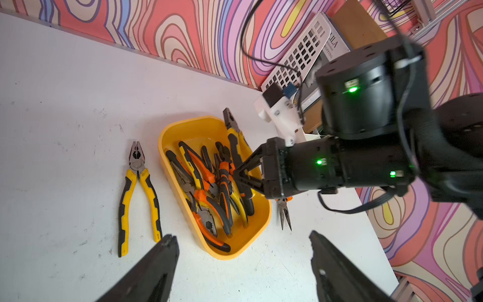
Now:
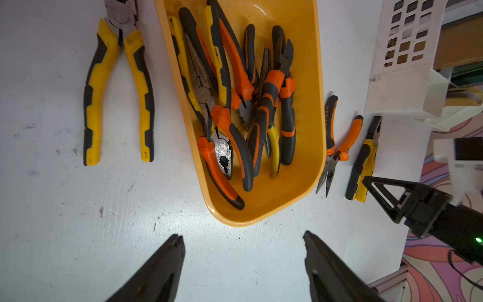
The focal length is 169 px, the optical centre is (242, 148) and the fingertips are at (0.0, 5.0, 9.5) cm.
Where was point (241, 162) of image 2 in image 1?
[220, 218]
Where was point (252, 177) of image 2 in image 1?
[229, 226]
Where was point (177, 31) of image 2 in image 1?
[166, 161]
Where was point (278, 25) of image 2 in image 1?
[217, 141]
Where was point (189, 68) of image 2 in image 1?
[176, 177]
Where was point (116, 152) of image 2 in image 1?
[136, 244]
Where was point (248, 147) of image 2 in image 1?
[221, 207]
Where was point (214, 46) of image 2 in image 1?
[187, 161]
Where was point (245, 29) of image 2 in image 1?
[201, 149]
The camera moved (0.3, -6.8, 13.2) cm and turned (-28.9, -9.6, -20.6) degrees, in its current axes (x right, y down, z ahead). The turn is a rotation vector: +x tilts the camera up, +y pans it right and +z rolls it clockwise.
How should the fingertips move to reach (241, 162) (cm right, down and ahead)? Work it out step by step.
Match in image 1: (220, 218)
Lens distortion: small, but non-square pixels can throw off triangulation
Depth ≈ 17.5 cm
Right of the camera = (x − centre x) × depth ÷ focal length = (241 − 242) × 17.5 ÷ 169 = -0.1 cm
Down from the camera = (y − centre y) × depth ÷ focal length = (162 − 148) × 17.5 ÷ 169 = 1.4 cm
Offset = (right, down, depth) − fingertips = (-0.1, 1.4, 17.5) − (0.0, 5.0, 9.5) = (-0.1, -3.6, 8.0) cm
Is that point where the fingertips would close? no
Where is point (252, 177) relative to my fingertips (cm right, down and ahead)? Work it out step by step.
Match in image 1: (229, 226)
Lens distortion: small, but non-square pixels can throw off triangulation
Depth ≈ 18.0 cm
Right of the camera ≈ 1.1 cm
Down from the camera ≈ 2.9 cm
Offset = (right, down, depth) − fingertips = (1.1, 2.9, 18.0) − (0.0, 5.0, 9.5) = (1.1, -2.1, 8.5) cm
Is that point where the fingertips would close? no
